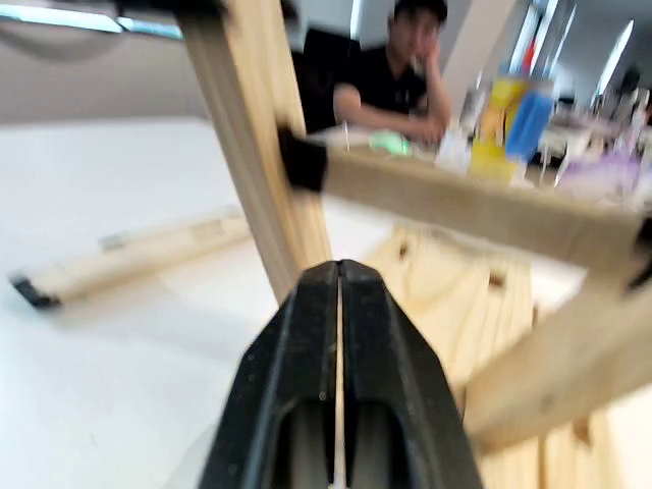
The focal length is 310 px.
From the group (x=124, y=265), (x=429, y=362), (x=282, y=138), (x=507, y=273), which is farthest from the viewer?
(x=507, y=273)

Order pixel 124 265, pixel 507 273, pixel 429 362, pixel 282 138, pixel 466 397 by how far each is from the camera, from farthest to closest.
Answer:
pixel 507 273, pixel 124 265, pixel 466 397, pixel 282 138, pixel 429 362

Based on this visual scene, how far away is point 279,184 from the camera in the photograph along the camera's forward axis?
118mm

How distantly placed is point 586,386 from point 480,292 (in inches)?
7.20

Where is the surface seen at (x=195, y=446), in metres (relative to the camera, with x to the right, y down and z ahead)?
(-0.064, 0.089, 0.148)

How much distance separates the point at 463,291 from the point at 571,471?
0.485ft

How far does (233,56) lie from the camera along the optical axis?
0.091 m

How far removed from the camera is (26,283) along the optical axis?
0.698 feet

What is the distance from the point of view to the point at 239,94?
0.321 ft

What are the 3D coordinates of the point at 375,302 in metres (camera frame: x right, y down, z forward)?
(0.011, 0.010, 0.071)

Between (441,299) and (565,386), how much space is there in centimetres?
15.5

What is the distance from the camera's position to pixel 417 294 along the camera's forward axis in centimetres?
26.4

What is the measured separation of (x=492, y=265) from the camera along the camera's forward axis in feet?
1.038

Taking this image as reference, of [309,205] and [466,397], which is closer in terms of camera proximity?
[309,205]

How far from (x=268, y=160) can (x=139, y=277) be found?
0.193m

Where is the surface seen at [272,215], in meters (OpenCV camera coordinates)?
(-0.023, -0.018, 0.122)

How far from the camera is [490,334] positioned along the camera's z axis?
0.234 meters

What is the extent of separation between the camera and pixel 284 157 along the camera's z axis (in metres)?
0.120

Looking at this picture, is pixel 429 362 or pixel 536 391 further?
pixel 536 391

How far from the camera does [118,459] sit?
140 mm

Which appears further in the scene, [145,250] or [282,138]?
[145,250]

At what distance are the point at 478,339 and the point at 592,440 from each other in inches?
3.20

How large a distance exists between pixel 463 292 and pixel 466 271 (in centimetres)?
3.6
